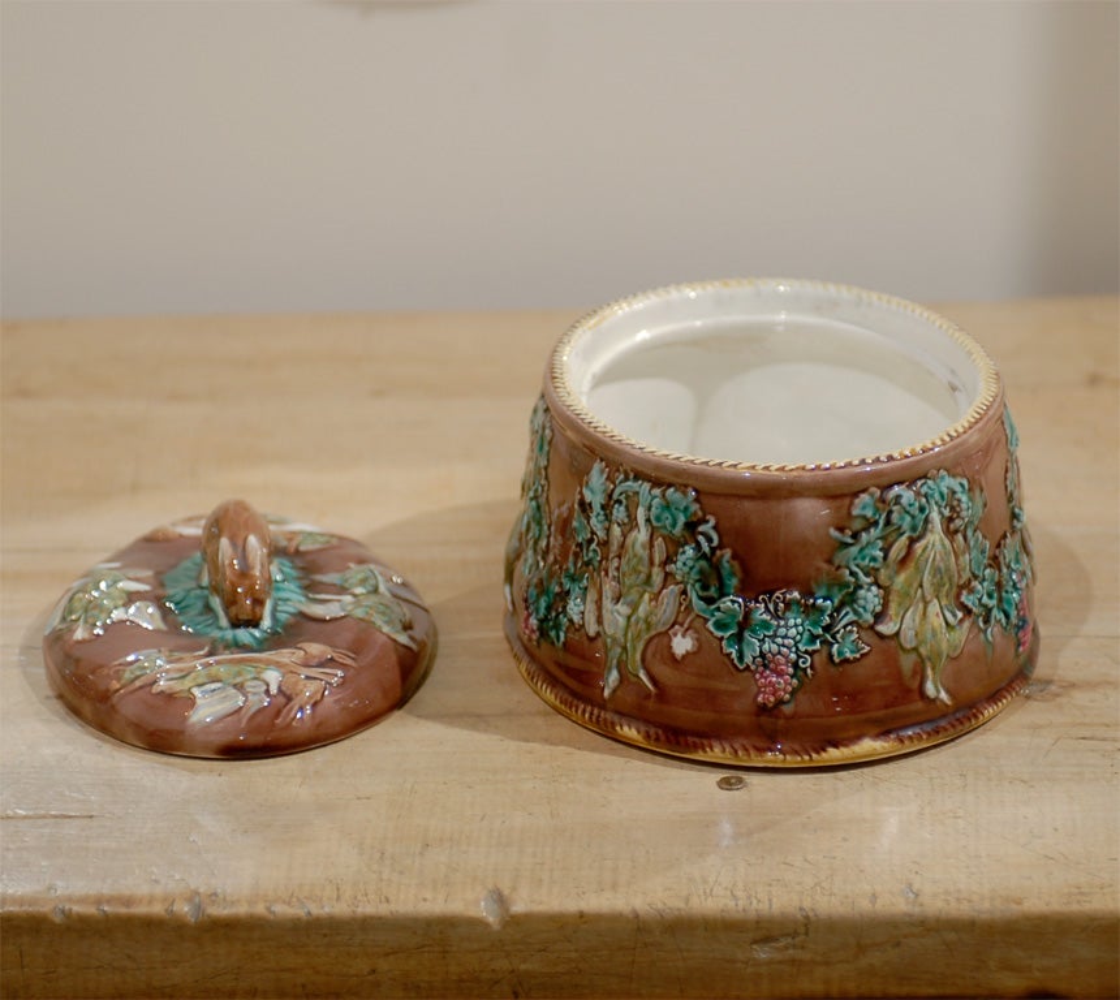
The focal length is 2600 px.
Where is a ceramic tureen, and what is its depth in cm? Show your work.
Location: (771, 526)
Endpoints: (525, 491), (1029, 565)
Size in pixels = sqrt((1029 - 525)^2 + (565 - 491)^2) = 509 px
Actual size ≈ 20.7 cm
Depth = focal length * actual size / size in pixels = 2600 * 20.7 / 509 = 105.7 cm
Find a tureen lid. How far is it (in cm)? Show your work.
Location: (238, 637)
Endpoints: (43, 645), (434, 629)
Size in pixels = sqrt((434 - 43)^2 + (645 - 629)^2) = 391 px
Actual size ≈ 16.5 cm
Depth = focal length * actual size / size in pixels = 2600 * 16.5 / 391 = 109.7 cm
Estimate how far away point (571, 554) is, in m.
1.072
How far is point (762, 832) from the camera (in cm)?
103.3
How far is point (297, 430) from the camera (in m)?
1.358
